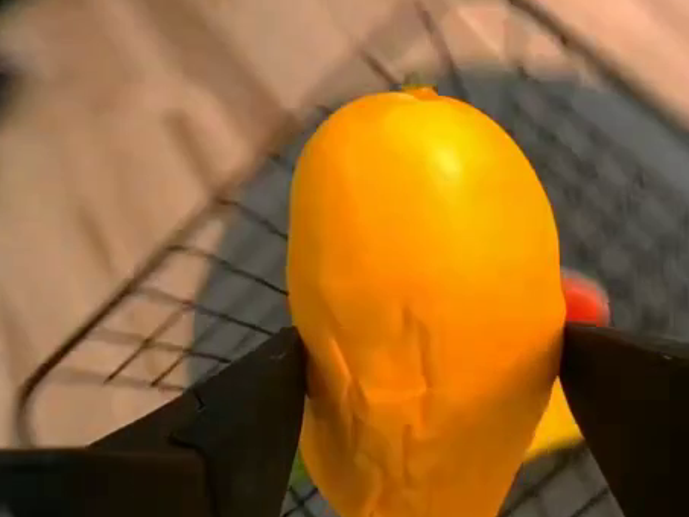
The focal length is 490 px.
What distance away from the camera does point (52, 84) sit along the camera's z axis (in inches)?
17.19

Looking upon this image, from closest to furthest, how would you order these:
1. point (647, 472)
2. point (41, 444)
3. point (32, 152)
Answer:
point (647, 472)
point (41, 444)
point (32, 152)

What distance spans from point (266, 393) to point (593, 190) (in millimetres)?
254

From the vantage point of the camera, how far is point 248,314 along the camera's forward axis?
33.3 centimetres

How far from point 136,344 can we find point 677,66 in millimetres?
393

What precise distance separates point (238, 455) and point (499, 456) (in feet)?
0.175

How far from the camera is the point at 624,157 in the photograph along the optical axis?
269 mm

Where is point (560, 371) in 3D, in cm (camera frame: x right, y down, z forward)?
(4.5, 2.4, 9.8)

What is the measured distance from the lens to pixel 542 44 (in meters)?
0.297

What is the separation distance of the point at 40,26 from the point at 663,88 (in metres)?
0.502

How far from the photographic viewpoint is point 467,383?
87 millimetres

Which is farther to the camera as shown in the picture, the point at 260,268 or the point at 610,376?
the point at 260,268

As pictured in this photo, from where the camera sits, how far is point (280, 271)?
1.082 ft

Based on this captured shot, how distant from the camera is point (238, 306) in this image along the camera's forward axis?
337mm

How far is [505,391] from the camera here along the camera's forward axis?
0.297 feet

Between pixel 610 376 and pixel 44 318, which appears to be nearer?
pixel 610 376

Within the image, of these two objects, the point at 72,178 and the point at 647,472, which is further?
the point at 72,178

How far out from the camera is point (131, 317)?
366 mm

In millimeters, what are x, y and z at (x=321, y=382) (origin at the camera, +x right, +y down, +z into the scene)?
(-4, 24, 95)

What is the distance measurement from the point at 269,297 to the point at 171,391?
0.096 m

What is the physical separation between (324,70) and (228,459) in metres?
0.320

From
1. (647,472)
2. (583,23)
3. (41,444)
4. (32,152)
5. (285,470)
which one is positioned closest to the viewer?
(647,472)

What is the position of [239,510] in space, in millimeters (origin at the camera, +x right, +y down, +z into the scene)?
(-15, 37, 72)
